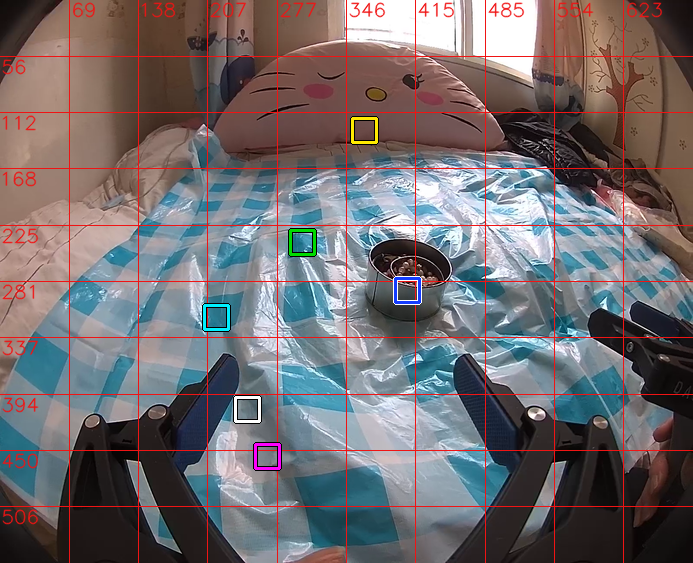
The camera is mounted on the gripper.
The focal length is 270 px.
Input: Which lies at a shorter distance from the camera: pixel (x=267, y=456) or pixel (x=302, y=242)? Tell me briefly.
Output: Pixel (x=267, y=456) is closest.
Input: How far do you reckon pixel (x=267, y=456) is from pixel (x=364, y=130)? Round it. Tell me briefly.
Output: My estimate is 93 cm.
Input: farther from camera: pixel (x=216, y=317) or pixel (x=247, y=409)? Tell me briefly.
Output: Pixel (x=216, y=317) lies farther out.
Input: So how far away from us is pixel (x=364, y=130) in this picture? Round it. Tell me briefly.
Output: 81 cm.
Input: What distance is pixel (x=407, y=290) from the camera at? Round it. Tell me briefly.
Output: It's 27 cm away.
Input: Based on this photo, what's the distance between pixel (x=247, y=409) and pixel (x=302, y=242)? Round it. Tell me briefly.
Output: It's about 25 cm.
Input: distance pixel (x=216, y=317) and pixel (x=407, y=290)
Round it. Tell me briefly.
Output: approx 21 cm
